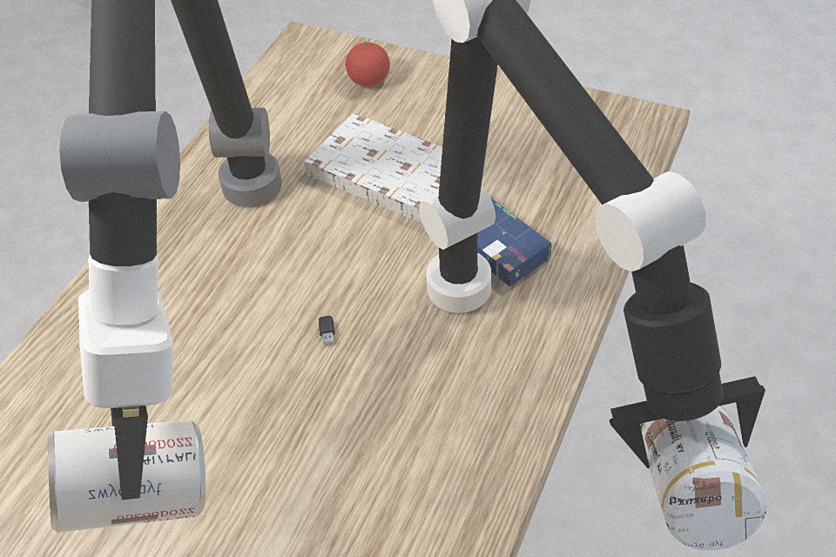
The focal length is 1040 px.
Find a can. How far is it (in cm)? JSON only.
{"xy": [98, 483], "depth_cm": 74.7}
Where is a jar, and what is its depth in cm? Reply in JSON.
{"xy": [704, 480], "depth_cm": 81.3}
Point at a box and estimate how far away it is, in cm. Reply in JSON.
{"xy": [378, 164], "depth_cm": 130.2}
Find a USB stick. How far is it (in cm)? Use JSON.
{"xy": [326, 329], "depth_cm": 115.0}
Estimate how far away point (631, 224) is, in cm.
75.0
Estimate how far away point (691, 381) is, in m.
0.81
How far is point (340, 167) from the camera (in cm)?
130.2
